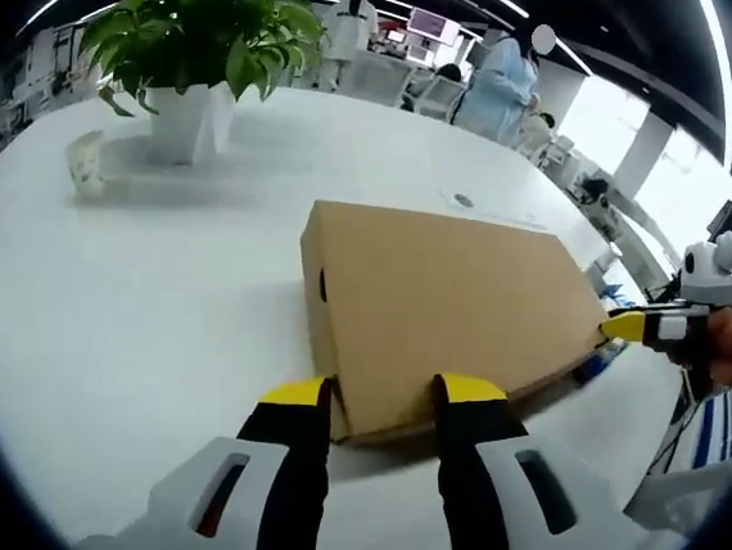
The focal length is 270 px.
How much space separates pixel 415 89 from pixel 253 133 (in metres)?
2.457

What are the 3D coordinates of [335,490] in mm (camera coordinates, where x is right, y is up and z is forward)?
(-22, -148, 144)

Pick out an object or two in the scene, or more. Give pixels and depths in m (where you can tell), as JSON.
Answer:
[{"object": "closed brown cardboard shoe box", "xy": [448, 303], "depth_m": 0.152}, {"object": "small cup", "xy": [86, 162]}, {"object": "potted plant", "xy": [198, 40]}, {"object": "white table", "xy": [121, 310]}]

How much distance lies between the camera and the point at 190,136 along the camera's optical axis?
0.293 m

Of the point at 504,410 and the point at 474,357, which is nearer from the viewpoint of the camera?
the point at 504,410

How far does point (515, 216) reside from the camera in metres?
0.501

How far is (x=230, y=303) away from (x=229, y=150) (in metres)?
0.295

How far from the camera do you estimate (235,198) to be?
0.304 meters

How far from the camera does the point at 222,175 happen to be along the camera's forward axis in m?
0.328

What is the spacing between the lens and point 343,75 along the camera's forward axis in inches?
62.56

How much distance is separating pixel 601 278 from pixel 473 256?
0.323m

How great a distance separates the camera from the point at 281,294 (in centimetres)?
23.9

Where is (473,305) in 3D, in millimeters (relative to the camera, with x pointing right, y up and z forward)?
(65, -19, 157)

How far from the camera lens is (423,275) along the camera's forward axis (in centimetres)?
15.8

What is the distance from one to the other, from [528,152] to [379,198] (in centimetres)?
309.4

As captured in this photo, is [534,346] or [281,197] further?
[281,197]

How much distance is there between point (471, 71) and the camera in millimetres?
2738
